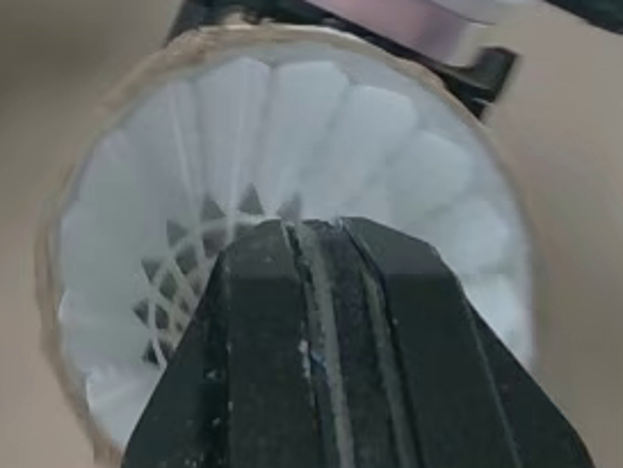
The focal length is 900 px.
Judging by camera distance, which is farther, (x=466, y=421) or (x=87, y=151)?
(x=87, y=151)

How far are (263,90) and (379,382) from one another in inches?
2.59

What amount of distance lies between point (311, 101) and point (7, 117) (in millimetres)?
181

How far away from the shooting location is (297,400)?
0.064 metres

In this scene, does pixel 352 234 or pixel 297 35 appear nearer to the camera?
pixel 352 234

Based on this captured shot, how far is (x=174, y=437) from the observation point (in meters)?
0.065

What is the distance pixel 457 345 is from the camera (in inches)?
2.78

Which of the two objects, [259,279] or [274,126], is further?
[274,126]

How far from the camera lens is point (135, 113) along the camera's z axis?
11.9 cm

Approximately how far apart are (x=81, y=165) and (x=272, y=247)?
4.8 centimetres

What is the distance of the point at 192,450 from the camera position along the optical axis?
6.4 centimetres

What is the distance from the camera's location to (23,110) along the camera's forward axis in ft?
0.915

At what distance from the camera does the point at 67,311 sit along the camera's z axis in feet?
0.395

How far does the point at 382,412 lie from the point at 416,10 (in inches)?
3.78

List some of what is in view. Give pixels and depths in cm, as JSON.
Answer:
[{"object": "shuttlecock", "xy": [274, 144], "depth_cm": 12.8}]

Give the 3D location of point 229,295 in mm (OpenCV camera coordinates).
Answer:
(-7, 5, 72)

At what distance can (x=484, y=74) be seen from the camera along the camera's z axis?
18.1cm

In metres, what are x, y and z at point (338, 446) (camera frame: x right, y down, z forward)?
(0.002, 0.014, 0.062)
